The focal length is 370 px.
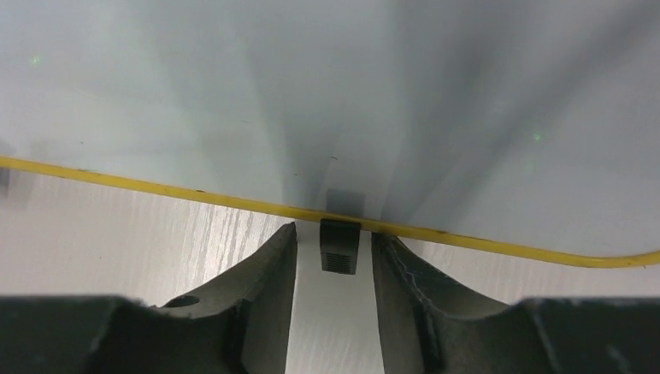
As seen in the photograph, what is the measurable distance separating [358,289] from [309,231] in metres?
0.03

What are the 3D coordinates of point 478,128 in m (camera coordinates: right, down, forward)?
(0.046, -0.018, 0.112)

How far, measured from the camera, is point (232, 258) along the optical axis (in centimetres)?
15.8

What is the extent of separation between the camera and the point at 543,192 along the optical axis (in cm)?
11.7

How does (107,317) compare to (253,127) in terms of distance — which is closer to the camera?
(107,317)

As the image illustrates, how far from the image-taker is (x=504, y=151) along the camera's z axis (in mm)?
113

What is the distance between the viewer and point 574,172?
0.11m

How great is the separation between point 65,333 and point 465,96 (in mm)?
108

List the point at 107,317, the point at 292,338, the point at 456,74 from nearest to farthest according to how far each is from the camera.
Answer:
the point at 107,317 → the point at 456,74 → the point at 292,338

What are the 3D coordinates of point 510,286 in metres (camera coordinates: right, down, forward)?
(0.074, 0.041, 0.149)

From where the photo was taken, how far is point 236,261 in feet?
0.52

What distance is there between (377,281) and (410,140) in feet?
0.15

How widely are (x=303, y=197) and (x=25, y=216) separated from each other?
0.13 metres

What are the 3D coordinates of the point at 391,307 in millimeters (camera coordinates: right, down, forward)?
(15, 30, 91)

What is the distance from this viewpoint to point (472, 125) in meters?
0.11

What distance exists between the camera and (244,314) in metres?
0.07

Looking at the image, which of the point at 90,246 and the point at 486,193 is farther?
the point at 90,246

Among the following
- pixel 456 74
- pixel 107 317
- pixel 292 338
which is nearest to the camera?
pixel 107 317

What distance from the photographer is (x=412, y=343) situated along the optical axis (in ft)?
0.20

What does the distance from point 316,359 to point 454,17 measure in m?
0.14

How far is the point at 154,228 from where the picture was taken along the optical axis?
0.16 metres

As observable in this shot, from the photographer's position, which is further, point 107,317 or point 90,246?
point 90,246

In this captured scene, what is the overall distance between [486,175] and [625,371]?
0.09 meters
